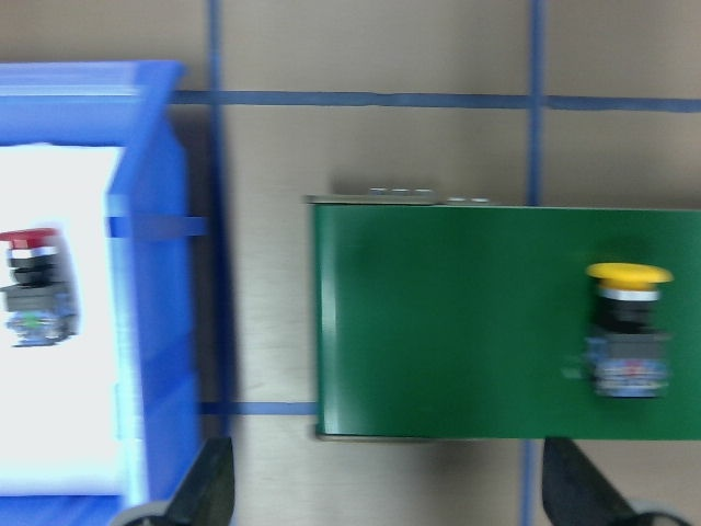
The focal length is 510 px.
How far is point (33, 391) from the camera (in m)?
0.37
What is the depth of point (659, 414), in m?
0.33
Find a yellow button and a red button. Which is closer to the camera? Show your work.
Yellow button: at (627, 330), depth ≈ 31.0 cm
Red button: at (35, 289), depth ≈ 35.0 cm
Comparison: 31.0 < 35.0
Closer to the camera: yellow button
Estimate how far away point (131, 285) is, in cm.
26.5
